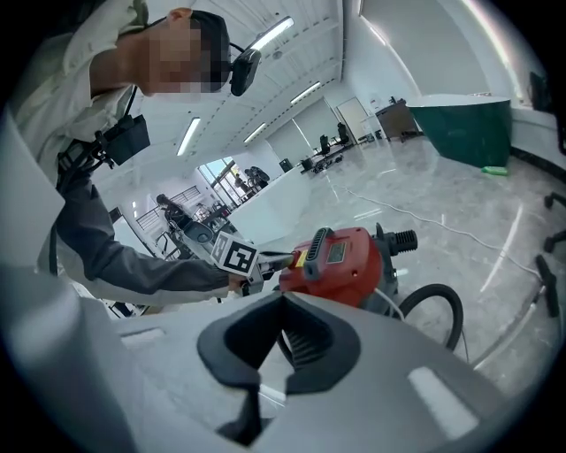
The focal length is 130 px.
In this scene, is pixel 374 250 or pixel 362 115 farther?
pixel 362 115

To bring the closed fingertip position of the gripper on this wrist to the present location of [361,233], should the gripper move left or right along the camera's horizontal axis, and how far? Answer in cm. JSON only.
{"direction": "right", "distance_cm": 18.1}

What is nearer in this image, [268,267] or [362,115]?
[268,267]

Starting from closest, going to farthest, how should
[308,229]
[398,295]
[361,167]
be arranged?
[398,295], [308,229], [361,167]

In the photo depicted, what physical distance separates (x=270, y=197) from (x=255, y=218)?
33.8cm

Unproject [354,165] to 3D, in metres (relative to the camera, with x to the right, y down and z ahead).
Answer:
(1.409, -1.201, 2.408)

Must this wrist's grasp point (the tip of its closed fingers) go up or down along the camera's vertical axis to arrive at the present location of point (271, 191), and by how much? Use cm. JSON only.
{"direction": "up", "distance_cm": 43.9}

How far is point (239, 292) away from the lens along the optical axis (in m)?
0.294

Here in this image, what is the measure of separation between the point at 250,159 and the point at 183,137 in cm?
379.7

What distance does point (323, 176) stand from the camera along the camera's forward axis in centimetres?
310.6

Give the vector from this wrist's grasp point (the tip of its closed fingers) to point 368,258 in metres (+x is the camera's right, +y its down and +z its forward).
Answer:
(0.161, 0.010, 0.113)

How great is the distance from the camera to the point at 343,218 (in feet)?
3.829

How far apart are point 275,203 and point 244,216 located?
44.9cm

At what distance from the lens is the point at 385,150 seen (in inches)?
82.10

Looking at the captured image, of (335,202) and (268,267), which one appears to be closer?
(268,267)

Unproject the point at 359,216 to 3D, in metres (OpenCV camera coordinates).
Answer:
(0.637, -0.072, 1.051)

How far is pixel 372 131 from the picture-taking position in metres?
3.402

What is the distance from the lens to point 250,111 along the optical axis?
11.503 feet

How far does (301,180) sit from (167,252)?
3960 millimetres

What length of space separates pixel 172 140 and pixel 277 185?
3.130 metres

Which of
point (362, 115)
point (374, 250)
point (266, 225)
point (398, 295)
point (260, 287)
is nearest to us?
point (374, 250)

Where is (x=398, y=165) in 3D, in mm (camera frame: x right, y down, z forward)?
(1475, -778, 1334)

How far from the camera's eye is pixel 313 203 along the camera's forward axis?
198.8 cm

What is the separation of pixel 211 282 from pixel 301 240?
1.127m

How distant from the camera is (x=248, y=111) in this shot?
137.47 inches

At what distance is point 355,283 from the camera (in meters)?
0.210

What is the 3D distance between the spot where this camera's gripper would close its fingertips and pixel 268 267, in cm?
22.1
